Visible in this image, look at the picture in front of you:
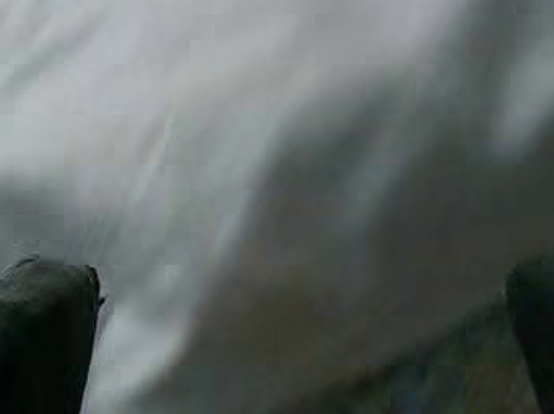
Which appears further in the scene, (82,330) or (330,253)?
(330,253)

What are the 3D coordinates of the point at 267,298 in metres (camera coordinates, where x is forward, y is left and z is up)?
(0.153, 0.002, -0.022)

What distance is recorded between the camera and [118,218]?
15.0 cm

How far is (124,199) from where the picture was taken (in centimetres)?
15.0

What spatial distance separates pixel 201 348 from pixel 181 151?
0.154 ft

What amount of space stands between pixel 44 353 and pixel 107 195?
0.079m

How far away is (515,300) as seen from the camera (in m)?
0.102

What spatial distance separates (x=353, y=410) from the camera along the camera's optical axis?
27.7 cm

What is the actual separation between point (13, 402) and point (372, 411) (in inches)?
9.08

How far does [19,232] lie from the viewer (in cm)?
15.6

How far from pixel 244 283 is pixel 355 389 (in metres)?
0.153

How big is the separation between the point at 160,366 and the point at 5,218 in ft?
0.173

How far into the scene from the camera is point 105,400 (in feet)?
0.509

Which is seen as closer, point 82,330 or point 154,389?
point 82,330

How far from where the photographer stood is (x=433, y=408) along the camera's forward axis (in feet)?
0.904

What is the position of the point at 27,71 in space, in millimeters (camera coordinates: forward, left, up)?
(191, 74, 40)

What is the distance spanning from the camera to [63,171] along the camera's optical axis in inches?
6.13

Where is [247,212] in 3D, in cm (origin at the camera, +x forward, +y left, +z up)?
(14.9, 0.7, -0.1)

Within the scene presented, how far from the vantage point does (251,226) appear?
0.149 metres

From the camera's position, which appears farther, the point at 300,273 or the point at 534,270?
the point at 300,273
